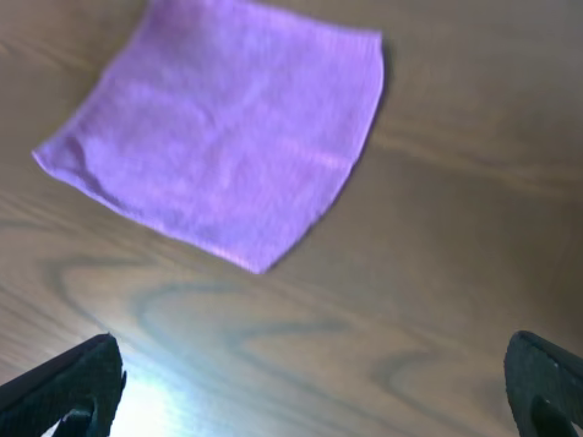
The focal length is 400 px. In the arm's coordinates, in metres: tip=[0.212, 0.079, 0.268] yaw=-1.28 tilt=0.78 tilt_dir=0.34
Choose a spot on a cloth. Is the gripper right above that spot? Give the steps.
Cloth: pixel (211, 140)
Where the gripper would land: (322, 363)
Error right in the image: about -0.119 m
Error up in the image: about 0.224 m
Image right, in the arm's axes = (cos(yaw), sin(yaw)) = (cos(-1.28), sin(-1.28)) = (0.287, -0.958)
Image up, in the arm's axes = (-sin(yaw), cos(yaw)) = (0.958, 0.287)
Move = error right * image right + error up * image up = -0.119 * (0.287, -0.958) + 0.224 * (0.958, 0.287) = (0.180, 0.178) m
New position = tip + move = (0.212, 0.079) + (0.180, 0.178) = (0.392, 0.257) m
Length of the move = sqrt(0.180^2 + 0.178^2) = 0.253 m
Lined up (within 0.02 m)? 0.253 >= 0.02, so no
